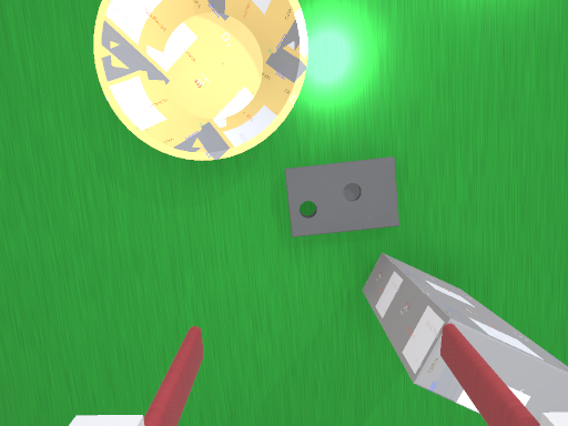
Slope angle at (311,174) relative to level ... 0°
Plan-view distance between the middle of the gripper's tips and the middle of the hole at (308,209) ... 1.3 inches
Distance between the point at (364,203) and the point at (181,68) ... 5.9 inches
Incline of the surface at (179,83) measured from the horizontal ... 0°
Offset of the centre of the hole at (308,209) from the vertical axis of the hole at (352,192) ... 1.2 inches
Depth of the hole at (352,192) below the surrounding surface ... 0.2 inches
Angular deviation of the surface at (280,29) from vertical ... 39°
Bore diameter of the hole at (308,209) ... 0.5 inches
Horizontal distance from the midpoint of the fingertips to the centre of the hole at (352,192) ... 2.1 inches
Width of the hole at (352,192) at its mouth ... 0.5 inches
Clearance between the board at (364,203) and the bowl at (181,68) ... 1.2 inches
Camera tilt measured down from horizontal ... 82°
